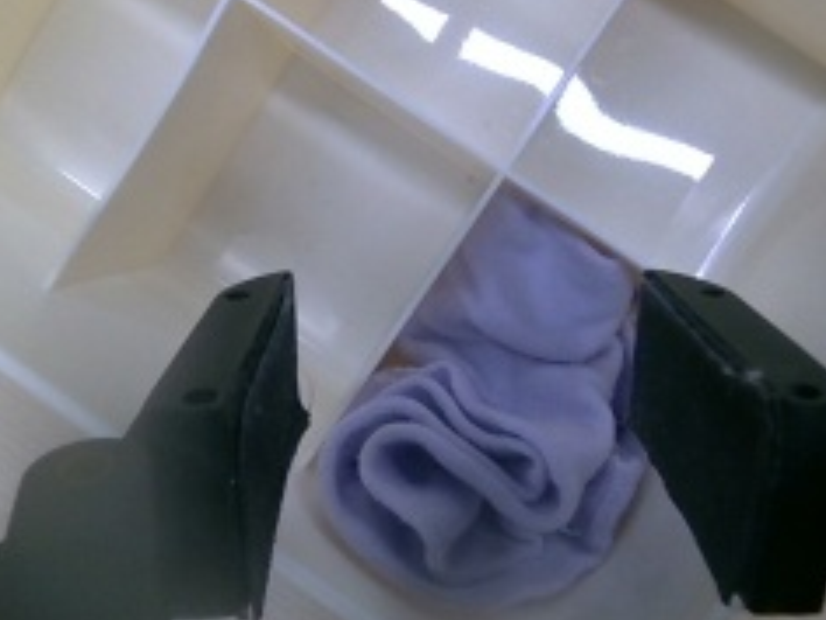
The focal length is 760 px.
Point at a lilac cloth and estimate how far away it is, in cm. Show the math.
Location: (481, 460)
Edge pixels: (407, 582), (623, 272)
Span in the image = sqrt((623 - 407)**2 + (582 - 272)**2) = 378 px
True span ~ 6.8 cm
Distance from the camera = focal length * true span / span in the image = 760 * 6.8 / 378 = 13.7 cm
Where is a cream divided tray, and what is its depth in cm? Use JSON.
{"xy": [99, 85], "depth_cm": 18.7}
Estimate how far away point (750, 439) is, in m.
0.075
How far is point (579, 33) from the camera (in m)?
0.174
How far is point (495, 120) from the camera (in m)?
0.177
